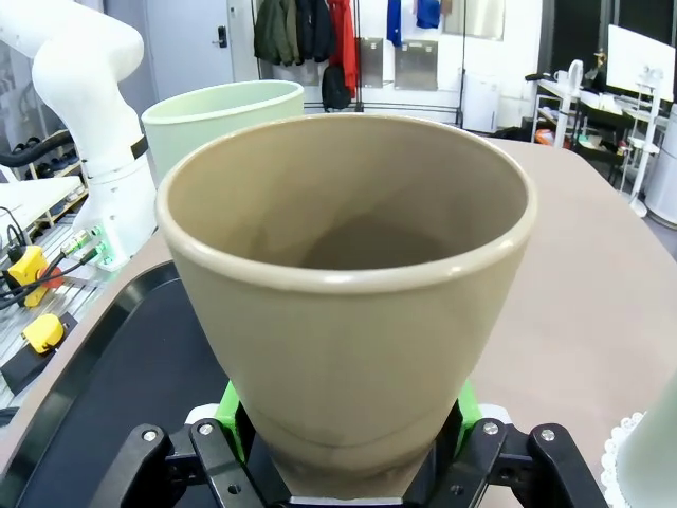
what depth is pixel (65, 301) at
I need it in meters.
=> roughly 0.517 m
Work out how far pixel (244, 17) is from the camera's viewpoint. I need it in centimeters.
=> roughly 306.5 cm
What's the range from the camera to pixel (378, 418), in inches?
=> roughly 3.0 in
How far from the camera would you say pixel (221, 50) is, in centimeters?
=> roughly 303.3 cm
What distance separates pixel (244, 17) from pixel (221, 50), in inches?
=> roughly 17.3 in
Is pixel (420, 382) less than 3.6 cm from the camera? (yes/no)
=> no
